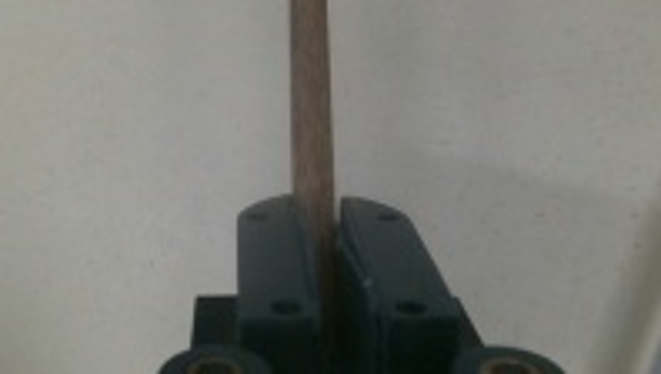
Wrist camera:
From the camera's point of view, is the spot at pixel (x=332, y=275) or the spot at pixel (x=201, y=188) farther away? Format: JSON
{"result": "spot at pixel (x=201, y=188)"}

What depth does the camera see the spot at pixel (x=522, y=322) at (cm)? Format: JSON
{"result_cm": 13.4}

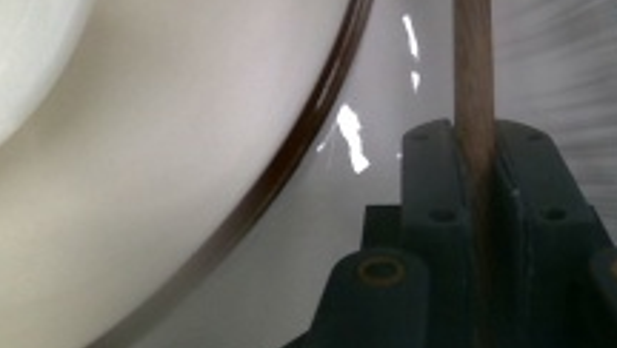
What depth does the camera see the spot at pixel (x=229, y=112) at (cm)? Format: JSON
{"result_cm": 12.7}

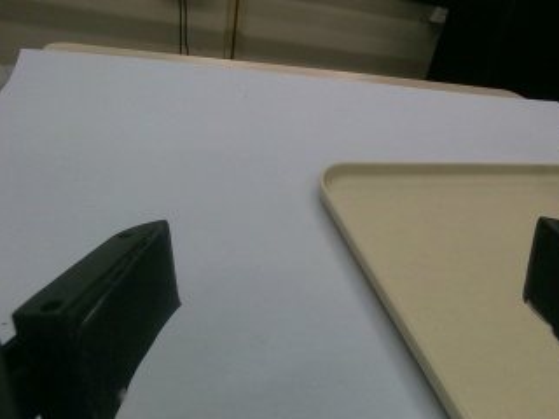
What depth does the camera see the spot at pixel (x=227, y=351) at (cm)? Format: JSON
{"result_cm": 17.7}

